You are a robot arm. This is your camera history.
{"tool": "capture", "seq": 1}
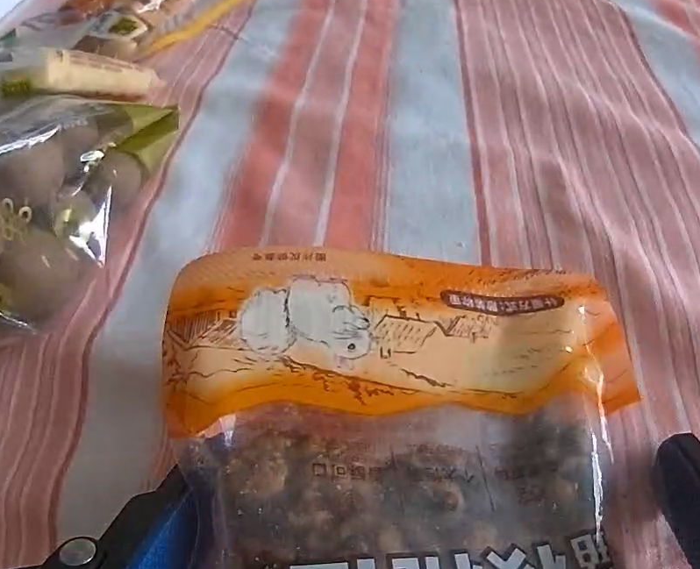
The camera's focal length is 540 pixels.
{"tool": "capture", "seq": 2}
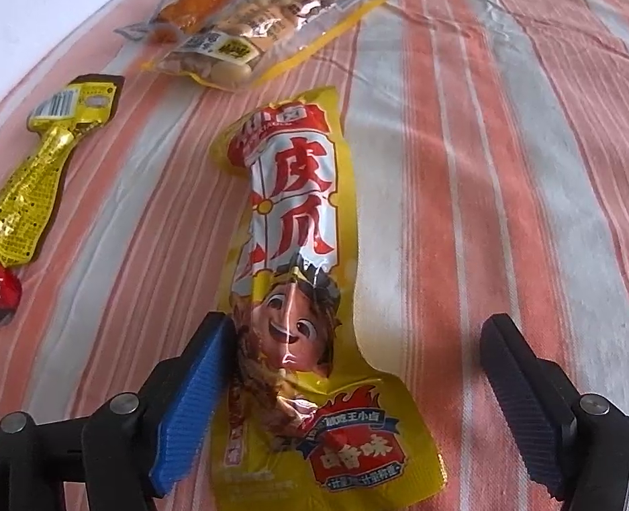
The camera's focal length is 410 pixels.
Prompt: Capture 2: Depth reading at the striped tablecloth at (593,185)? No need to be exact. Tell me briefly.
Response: Looks like 13 cm.

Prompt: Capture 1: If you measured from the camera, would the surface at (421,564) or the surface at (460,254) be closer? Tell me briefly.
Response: Should be the surface at (421,564).

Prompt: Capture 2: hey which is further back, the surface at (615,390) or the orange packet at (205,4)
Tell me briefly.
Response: The orange packet at (205,4) sits farther back.

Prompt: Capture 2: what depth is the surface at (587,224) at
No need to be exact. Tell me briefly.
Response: Roughly 12 cm.

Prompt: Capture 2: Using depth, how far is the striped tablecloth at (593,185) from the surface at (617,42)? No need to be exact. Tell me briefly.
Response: ~14 cm

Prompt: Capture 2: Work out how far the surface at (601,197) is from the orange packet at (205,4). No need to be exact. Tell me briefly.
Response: Just about 26 cm.

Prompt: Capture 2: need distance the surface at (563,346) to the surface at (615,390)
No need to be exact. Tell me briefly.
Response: About 2 cm.

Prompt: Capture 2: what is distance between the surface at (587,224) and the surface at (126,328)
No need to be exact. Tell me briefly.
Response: That's roughly 16 cm.

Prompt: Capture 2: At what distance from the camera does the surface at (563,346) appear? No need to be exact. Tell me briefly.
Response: The surface at (563,346) sits about 10 cm away.

